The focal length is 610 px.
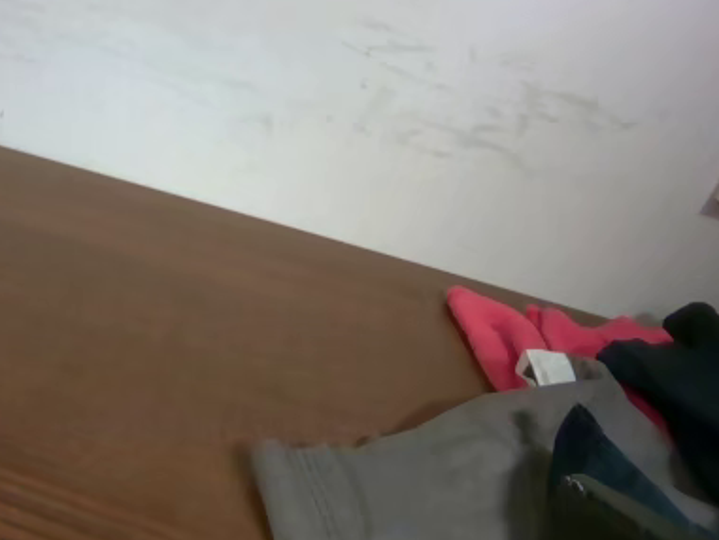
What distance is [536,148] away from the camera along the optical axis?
60.4 cm

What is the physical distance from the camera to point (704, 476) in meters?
0.397

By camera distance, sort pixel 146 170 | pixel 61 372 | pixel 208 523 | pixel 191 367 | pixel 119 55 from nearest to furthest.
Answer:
pixel 208 523
pixel 61 372
pixel 191 367
pixel 119 55
pixel 146 170

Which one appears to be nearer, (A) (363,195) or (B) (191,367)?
(B) (191,367)

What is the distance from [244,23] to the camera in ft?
1.803

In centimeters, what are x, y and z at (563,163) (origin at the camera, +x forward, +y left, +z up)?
(61.1, -18.7, 9.9)

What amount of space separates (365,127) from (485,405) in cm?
31.0

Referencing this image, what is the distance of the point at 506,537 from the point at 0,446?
26.8cm

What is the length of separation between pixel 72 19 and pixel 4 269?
269 millimetres

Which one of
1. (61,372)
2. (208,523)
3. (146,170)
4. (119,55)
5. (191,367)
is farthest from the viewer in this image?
(146,170)

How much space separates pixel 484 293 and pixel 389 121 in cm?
19.3

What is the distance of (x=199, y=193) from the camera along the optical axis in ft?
2.021

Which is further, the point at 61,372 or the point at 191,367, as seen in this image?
the point at 191,367

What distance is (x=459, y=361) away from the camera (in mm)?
500

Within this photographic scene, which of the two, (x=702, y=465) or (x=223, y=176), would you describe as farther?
(x=223, y=176)

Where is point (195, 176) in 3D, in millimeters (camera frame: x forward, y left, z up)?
(608, 167, 95)

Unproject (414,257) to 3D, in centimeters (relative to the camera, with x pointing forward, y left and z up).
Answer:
(64.9, -5.3, 1.2)

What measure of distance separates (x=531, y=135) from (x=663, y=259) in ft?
0.619

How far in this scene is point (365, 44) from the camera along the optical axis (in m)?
0.561

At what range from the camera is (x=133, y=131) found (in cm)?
58.8

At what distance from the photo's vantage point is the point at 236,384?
1.267ft

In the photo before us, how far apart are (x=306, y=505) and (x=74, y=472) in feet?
0.380

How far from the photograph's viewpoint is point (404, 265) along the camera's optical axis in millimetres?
633
